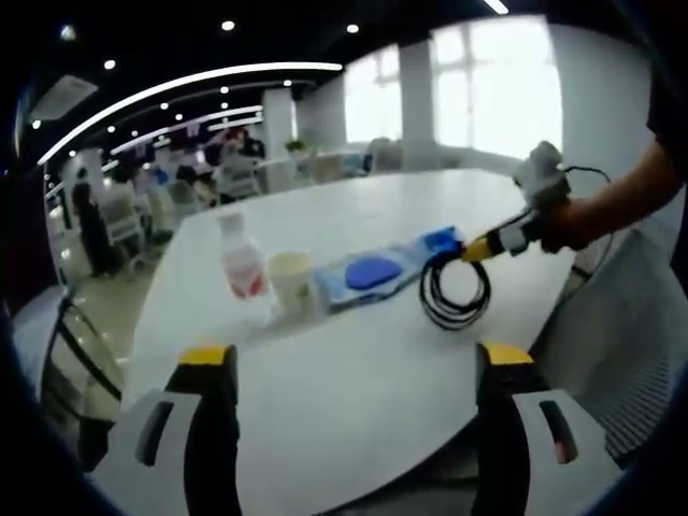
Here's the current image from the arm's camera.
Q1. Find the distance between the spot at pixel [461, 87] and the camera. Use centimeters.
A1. The distance between the lens and the spot at pixel [461, 87] is 203.1 cm.

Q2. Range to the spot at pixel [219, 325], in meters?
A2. The spot at pixel [219, 325] appears at a camera distance of 0.314 m.

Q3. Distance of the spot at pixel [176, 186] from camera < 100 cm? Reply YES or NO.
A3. NO.

